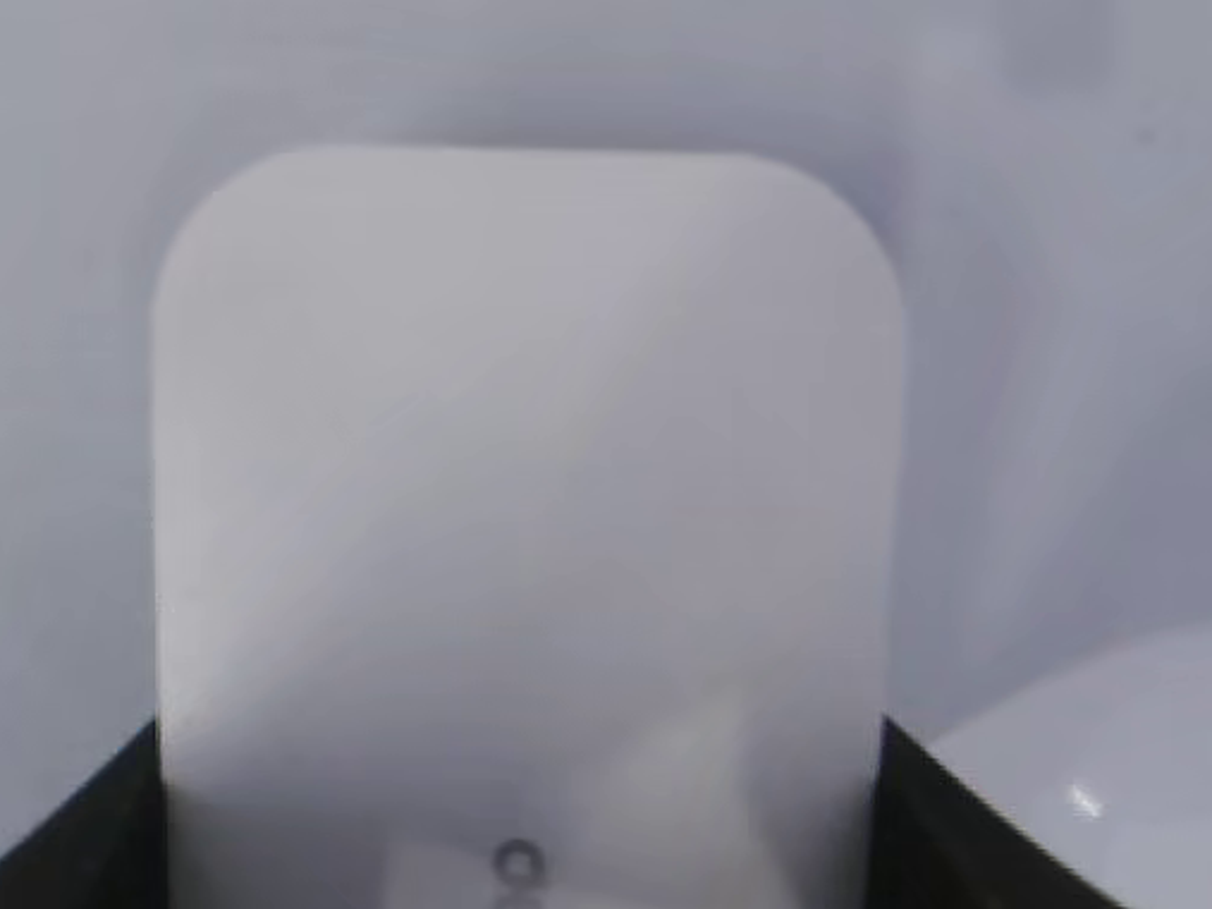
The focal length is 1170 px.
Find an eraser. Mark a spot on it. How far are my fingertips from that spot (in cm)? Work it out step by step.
Where the fingertips would meet: at (512, 776), depth ≈ 12.1 cm
Eraser: at (524, 577), depth ≈ 10.4 cm
Ahead = object depth − fingertip depth = 10.4 − 12.1 = -1.7 cm
Right of the fingertips ≈ 0.1 cm
Down from the fingertips ≈ -2.1 cm
Distance = √(ahead² + right² + down²) = √((-1.7)² + 0.1² + (-2.1)²) = 2.7 cm
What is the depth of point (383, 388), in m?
0.101
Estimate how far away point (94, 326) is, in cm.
13.1
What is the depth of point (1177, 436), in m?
0.133
